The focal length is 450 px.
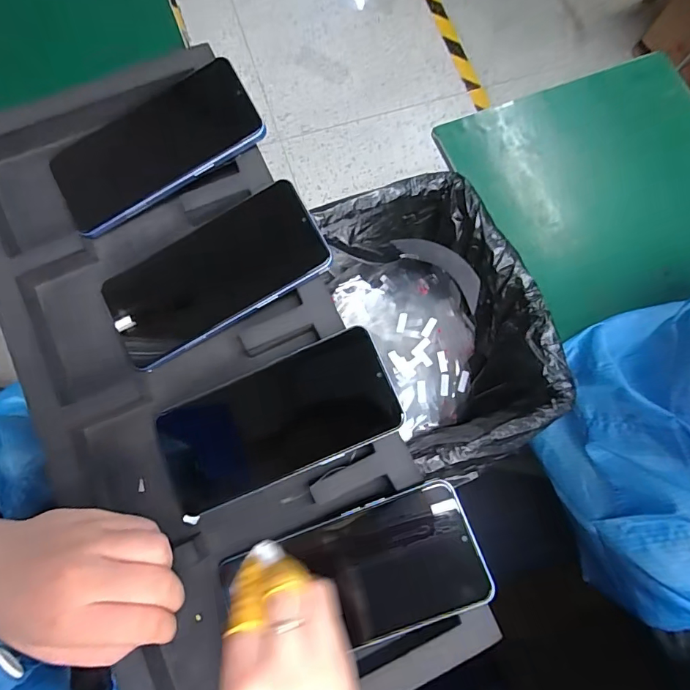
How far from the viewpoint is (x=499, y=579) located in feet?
3.181

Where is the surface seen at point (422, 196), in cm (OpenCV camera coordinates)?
(9.2, -17.6, 53.0)

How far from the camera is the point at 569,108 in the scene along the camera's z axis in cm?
65.7

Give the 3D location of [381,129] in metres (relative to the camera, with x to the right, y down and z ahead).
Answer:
(0.101, -0.590, 1.221)

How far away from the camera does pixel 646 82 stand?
26.03 inches

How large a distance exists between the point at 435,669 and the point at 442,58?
56.60 inches

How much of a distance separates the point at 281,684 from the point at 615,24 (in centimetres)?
181.4

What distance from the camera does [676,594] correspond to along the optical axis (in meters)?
0.457

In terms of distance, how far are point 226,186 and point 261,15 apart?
1297 millimetres

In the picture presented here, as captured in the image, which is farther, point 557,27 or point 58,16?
point 557,27

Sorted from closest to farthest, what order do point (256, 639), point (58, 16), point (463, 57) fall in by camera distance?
1. point (256, 639)
2. point (58, 16)
3. point (463, 57)

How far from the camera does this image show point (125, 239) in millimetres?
351

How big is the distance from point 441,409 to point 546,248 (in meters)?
0.273

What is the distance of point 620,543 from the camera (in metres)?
0.493

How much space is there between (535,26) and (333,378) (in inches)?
59.42

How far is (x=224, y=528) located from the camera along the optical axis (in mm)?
306

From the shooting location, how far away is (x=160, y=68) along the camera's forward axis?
354 millimetres

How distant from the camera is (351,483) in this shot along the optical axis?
0.985 ft

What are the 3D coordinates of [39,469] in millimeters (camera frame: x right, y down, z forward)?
(-280, 115, 410)

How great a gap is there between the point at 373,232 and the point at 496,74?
1032mm

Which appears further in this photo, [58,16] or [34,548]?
[58,16]

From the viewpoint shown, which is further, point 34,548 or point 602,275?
point 602,275

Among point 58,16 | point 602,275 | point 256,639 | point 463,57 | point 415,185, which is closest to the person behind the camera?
point 256,639
